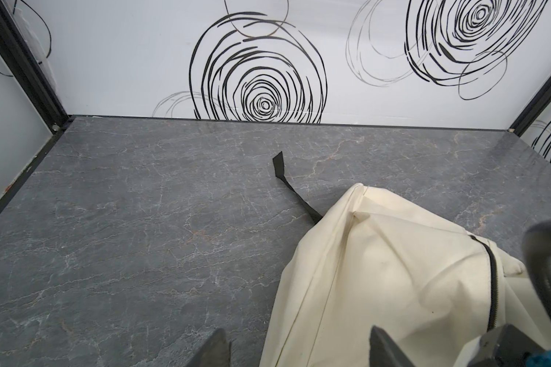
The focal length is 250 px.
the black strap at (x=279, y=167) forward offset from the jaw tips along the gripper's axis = 38.8 centimetres
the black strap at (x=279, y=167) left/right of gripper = Left
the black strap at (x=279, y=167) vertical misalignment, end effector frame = 8.1 centimetres down
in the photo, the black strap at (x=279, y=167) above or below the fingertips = Above
